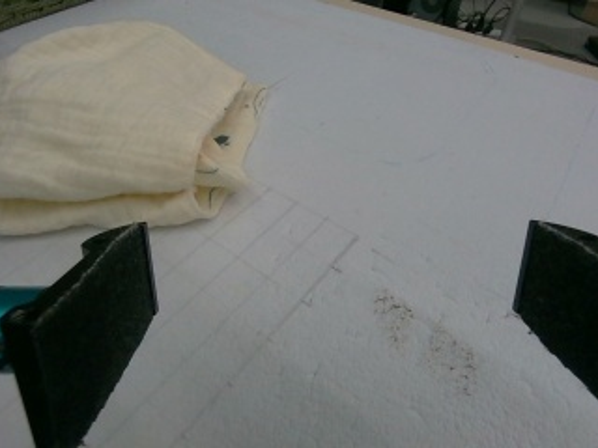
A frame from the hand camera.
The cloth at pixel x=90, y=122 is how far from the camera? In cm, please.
20.1 cm.
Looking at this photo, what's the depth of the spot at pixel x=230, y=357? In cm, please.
16.4 cm.
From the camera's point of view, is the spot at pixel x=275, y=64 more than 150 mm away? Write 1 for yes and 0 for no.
1
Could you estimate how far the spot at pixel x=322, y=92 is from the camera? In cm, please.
30.6 cm.
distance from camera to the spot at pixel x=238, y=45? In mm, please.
358 mm.
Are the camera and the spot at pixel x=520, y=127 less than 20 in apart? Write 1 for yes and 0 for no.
1
